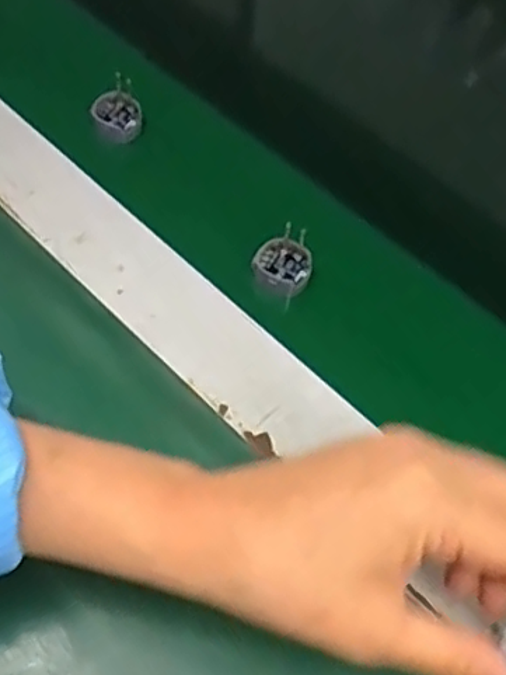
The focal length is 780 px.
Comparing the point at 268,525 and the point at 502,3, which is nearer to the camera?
the point at 268,525

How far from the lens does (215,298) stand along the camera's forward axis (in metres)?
0.380

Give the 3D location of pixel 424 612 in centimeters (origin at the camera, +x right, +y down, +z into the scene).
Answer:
(5.8, 9.4, 26.7)

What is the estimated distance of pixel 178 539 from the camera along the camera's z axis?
0.838 ft

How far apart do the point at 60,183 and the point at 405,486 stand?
0.870ft

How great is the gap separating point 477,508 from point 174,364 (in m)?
0.165

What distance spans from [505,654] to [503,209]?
22.66 inches

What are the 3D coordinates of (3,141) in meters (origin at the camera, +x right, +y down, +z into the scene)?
(-0.140, -0.109, 0.441)

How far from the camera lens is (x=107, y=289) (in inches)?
15.69

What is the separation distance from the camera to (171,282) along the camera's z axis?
0.390 meters

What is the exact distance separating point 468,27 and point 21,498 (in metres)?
0.659

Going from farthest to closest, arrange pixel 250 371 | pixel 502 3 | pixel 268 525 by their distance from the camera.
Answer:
pixel 502 3, pixel 250 371, pixel 268 525

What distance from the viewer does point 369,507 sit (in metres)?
0.252

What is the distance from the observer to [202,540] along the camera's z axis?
255 mm

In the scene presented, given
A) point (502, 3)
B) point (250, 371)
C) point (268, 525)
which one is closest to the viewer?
point (268, 525)

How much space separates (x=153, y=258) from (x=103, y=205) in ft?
0.147

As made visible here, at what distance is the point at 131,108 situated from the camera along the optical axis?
1.547 feet

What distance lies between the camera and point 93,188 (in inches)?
16.56

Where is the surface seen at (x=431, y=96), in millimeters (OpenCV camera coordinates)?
(165, -226, 821)

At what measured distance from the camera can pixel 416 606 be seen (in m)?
0.267

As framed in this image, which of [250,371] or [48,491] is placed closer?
[48,491]

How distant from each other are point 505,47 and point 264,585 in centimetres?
62.8
